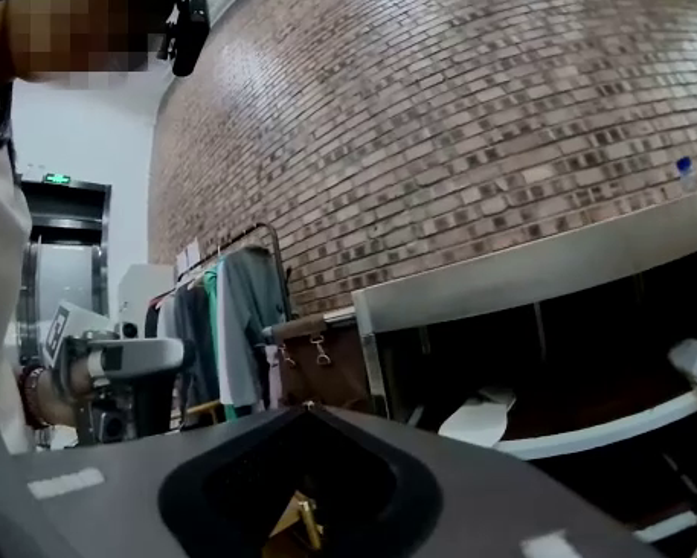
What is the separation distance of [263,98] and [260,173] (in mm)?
615

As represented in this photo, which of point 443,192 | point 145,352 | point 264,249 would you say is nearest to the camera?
point 145,352

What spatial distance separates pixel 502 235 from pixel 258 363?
3.031 ft

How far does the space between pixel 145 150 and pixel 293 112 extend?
10.473 ft

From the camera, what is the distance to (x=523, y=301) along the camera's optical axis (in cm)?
28.9

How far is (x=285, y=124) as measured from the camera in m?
1.21

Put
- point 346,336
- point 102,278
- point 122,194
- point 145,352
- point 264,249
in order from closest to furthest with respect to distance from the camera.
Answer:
1. point 145,352
2. point 346,336
3. point 264,249
4. point 102,278
5. point 122,194

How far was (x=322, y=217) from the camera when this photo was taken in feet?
3.51

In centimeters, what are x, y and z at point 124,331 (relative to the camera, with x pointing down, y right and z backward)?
(5.8, -26.1, -19.2)

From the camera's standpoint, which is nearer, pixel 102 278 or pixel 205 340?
pixel 205 340

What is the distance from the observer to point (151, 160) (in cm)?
252.4

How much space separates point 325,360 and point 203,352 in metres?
0.83

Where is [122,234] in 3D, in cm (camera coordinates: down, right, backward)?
(-63.5, -280.6, -209.2)

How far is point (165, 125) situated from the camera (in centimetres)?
234.5

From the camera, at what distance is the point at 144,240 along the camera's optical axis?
7.627 ft

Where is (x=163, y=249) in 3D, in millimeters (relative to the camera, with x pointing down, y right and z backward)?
(-358, -1972, -2023)

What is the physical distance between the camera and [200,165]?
1684mm

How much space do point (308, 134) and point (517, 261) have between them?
119.4 centimetres

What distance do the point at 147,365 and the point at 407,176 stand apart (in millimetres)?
977

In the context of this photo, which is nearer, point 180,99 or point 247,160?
point 247,160

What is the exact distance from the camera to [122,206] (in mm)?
2130

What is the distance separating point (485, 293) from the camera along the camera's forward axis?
313mm
